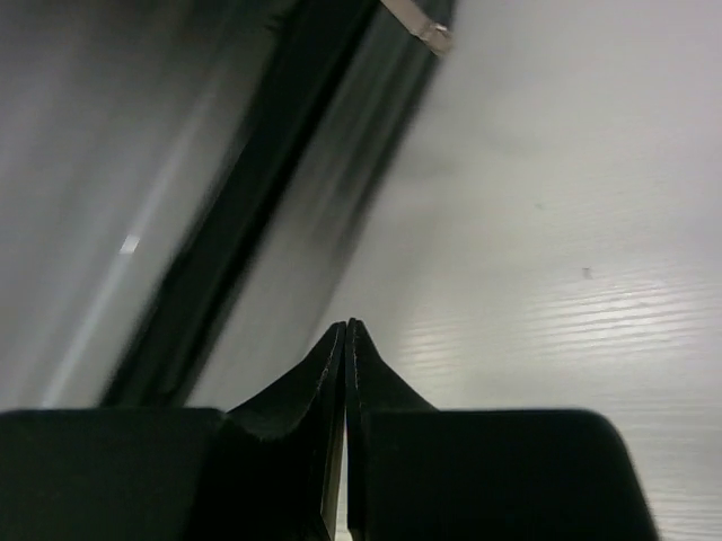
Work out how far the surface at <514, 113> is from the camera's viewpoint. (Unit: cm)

About 26.8 centimetres.

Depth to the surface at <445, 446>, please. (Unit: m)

About 0.031 metres.

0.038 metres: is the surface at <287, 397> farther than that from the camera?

Yes.

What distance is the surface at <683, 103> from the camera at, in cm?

About 23.6 centimetres.

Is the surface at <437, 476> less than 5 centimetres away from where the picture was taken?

Yes.

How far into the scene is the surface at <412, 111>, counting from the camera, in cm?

About 29.4 centimetres.

